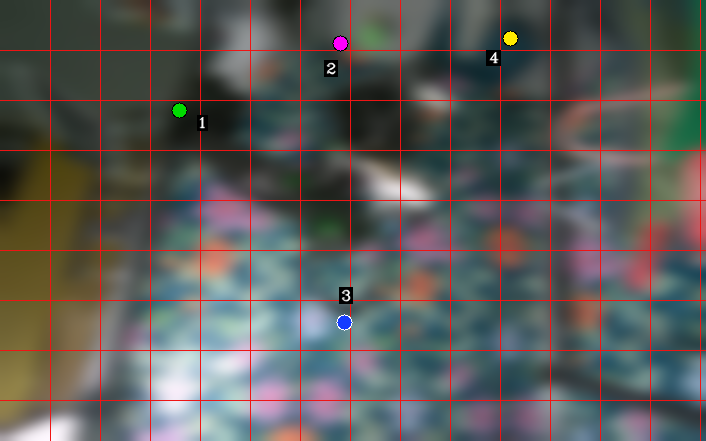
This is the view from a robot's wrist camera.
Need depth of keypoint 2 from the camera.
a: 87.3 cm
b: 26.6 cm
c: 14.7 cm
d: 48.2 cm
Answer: a: 87.3 cm
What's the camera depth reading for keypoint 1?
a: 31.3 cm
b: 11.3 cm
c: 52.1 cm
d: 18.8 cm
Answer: c: 52.1 cm
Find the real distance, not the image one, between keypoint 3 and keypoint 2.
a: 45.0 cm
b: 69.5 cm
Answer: b: 69.5 cm
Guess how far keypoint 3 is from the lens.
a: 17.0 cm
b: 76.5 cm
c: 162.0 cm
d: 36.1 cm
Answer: b: 76.5 cm
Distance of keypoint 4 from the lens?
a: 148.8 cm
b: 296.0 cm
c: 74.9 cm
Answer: c: 74.9 cm
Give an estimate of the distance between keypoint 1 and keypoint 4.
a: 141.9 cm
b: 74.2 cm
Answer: b: 74.2 cm
